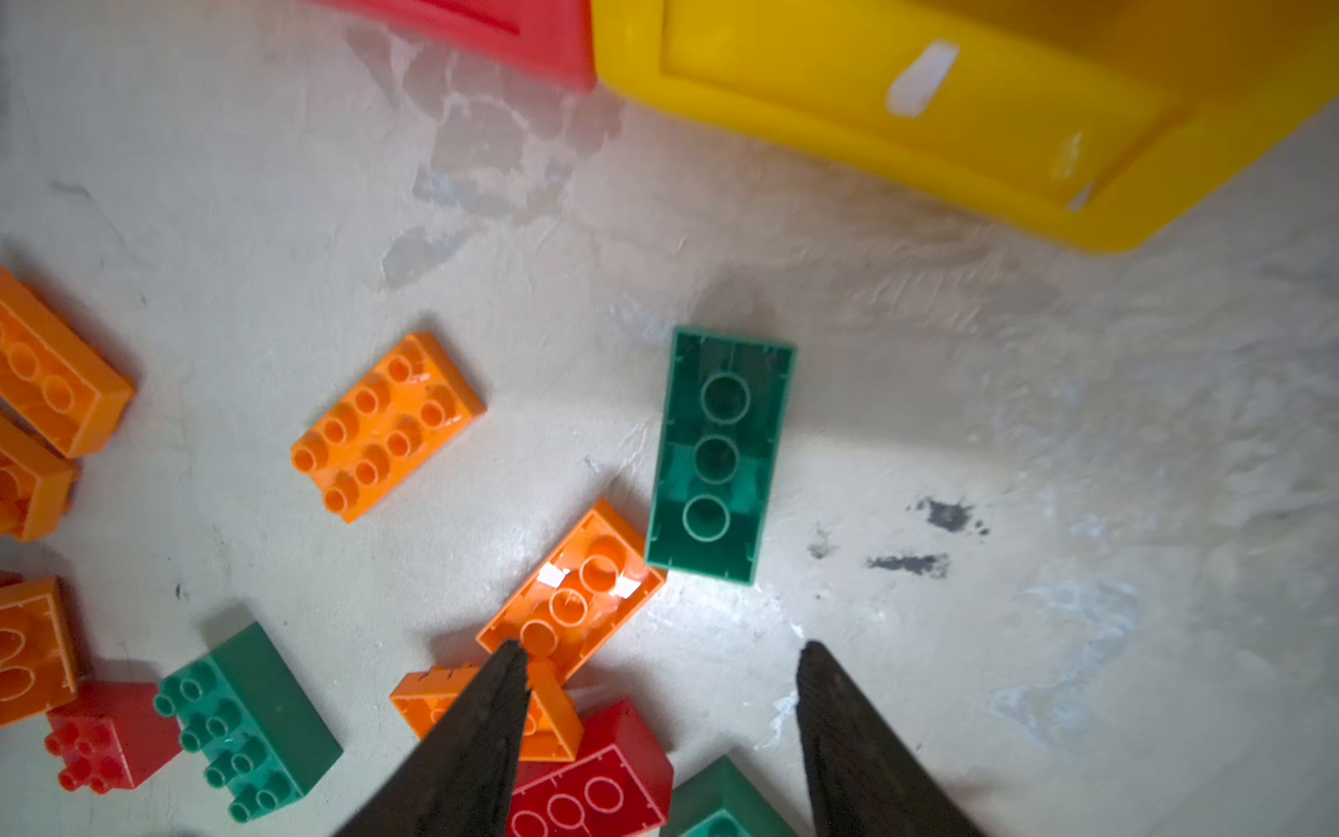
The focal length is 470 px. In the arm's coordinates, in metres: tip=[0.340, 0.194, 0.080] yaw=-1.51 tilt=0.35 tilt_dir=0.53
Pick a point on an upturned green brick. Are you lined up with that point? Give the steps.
Upturned green brick: pixel (717, 457)
Going straight down, the gripper lands at: (681, 575)
Offset right in the image: about 0.010 m
Offset up in the image: about 0.032 m
Image right, in the arm's axes = (cos(yaw), sin(yaw)) = (cos(-1.51), sin(-1.51)) = (0.061, -0.998)
Image up, in the arm's axes = (-sin(yaw), cos(yaw)) = (0.998, 0.061)
Move = offset right * image right + offset up * image up = 0.010 * (0.061, -0.998) + 0.032 * (0.998, 0.061) = (0.033, -0.008) m
Goal = tip + move = (0.340, 0.194) + (0.033, -0.008) = (0.373, 0.186) m
Distance to move = sqrt(0.033^2 + (-0.008)^2) = 0.034 m
Lined up (within 0.02 m)? 0.034 >= 0.02, so no
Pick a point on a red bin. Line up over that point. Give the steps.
Red bin: pixel (507, 28)
Going straight down, the gripper lands at: (681, 575)
Offset right in the image: about -0.037 m
Offset up in the image: about 0.127 m
Image right, in the arm's axes = (cos(yaw), sin(yaw)) = (cos(-1.51), sin(-1.51)) = (0.061, -0.998)
Image up, in the arm's axes = (-sin(yaw), cos(yaw)) = (0.998, 0.061)
Move = offset right * image right + offset up * image up = -0.037 * (0.061, -0.998) + 0.127 * (0.998, 0.061) = (0.124, 0.045) m
Goal = tip + move = (0.340, 0.194) + (0.124, 0.045) = (0.464, 0.239) m
Distance to move = sqrt(0.124^2 + 0.045^2) = 0.132 m
Lined up before the move (within 0.02 m)? 0.132 >= 0.02, so no
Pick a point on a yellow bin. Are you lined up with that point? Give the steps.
Yellow bin: pixel (943, 109)
Going straight down, the gripper lands at: (681, 575)
Offset right in the image: about 0.052 m
Offset up in the image: about 0.104 m
Image right, in the arm's axes = (cos(yaw), sin(yaw)) = (cos(-1.51), sin(-1.51)) = (0.061, -0.998)
Image up, in the arm's axes = (-sin(yaw), cos(yaw)) = (0.998, 0.061)
Move = offset right * image right + offset up * image up = 0.052 * (0.061, -0.998) + 0.104 * (0.998, 0.061) = (0.107, -0.046) m
Goal = tip + move = (0.340, 0.194) + (0.107, -0.046) = (0.447, 0.148) m
Distance to move = sqrt(0.107^2 + (-0.046)^2) = 0.116 m
Lined up (within 0.02 m)? 0.116 >= 0.02, so no
